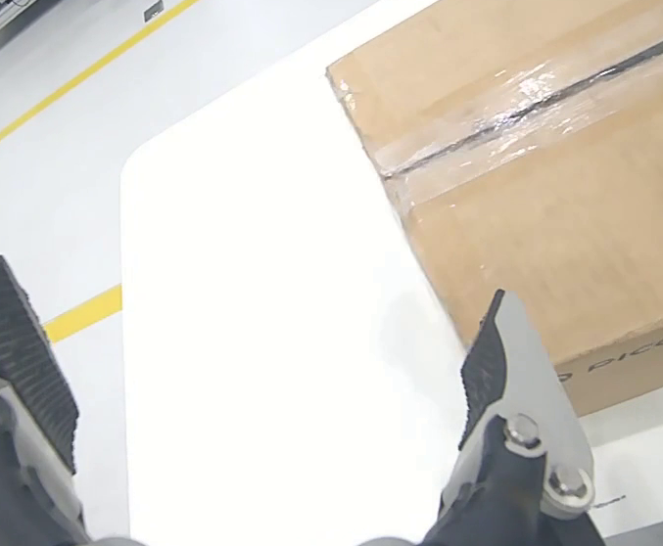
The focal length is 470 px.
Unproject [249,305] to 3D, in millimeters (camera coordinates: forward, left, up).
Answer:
(370, 65, -26)

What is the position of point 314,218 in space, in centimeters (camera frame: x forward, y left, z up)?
(37.8, 1.3, 4.3)

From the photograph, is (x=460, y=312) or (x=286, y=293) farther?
(x=286, y=293)

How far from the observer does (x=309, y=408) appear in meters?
0.322

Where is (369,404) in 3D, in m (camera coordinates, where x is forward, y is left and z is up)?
(0.311, -0.024, -0.085)

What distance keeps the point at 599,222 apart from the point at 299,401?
0.697 ft

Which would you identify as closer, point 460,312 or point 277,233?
point 460,312

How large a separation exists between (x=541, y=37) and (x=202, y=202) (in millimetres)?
297

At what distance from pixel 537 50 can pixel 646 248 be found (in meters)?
0.116

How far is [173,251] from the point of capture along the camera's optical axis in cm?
42.4

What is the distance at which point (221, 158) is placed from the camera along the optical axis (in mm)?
446

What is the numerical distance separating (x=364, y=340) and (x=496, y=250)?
0.473 feet

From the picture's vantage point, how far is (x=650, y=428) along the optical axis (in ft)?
0.874

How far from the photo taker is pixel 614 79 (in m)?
0.219

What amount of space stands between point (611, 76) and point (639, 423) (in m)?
0.177

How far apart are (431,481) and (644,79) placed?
8.94 inches

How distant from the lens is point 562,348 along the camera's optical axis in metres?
0.180

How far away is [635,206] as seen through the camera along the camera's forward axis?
0.189 metres

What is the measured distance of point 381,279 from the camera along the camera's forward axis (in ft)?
1.124

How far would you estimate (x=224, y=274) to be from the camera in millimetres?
390
